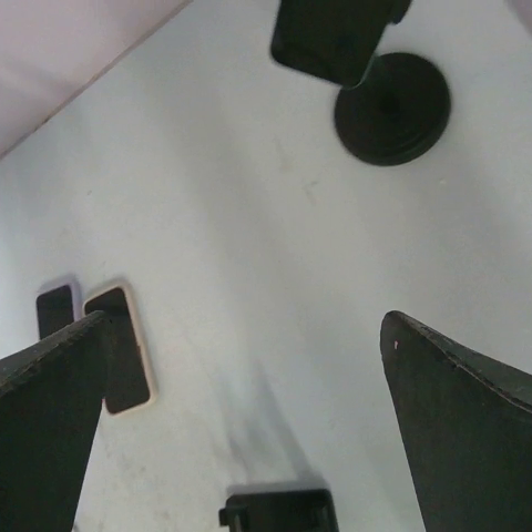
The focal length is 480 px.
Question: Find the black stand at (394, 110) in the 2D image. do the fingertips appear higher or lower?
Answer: Lower.

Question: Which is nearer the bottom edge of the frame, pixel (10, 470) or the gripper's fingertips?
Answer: Pixel (10, 470).

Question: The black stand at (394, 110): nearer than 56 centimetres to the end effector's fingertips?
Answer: Yes.

